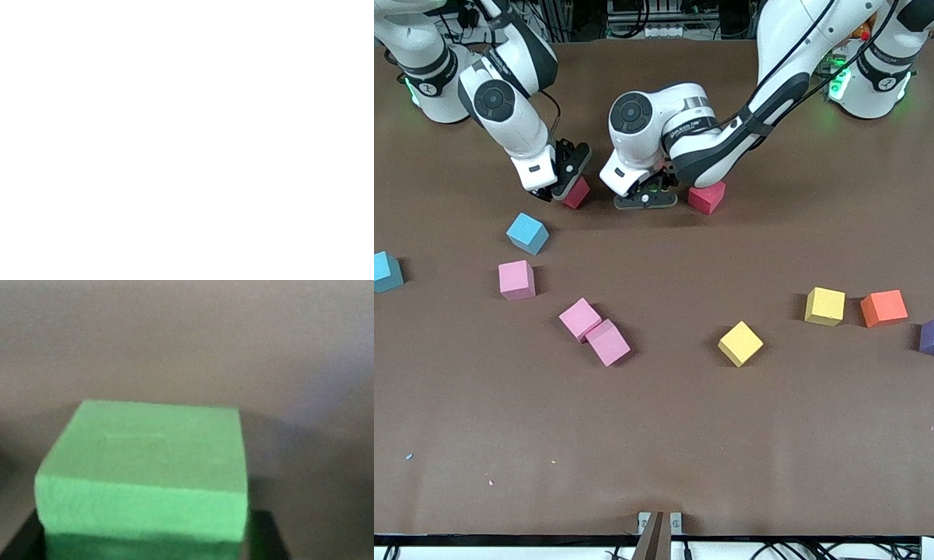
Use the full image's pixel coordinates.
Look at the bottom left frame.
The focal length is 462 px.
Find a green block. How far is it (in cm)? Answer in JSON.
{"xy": [143, 521], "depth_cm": 12.9}
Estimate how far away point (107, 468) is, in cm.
13.3
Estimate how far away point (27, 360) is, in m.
0.175
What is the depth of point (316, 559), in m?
0.195
